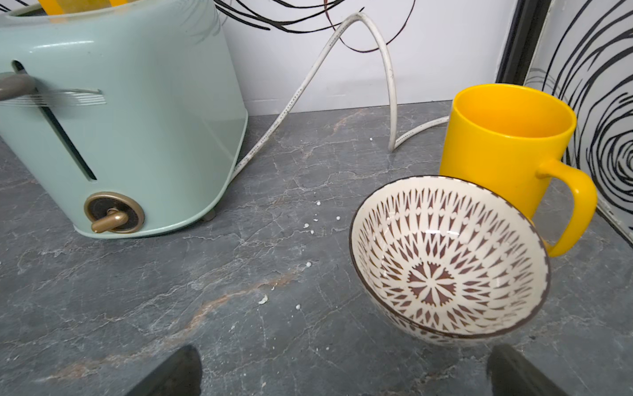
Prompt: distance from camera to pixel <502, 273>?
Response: 18.1cm

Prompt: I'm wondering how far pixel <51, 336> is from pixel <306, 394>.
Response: 18.8cm

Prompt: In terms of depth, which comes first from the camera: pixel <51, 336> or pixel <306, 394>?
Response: pixel <306, 394>

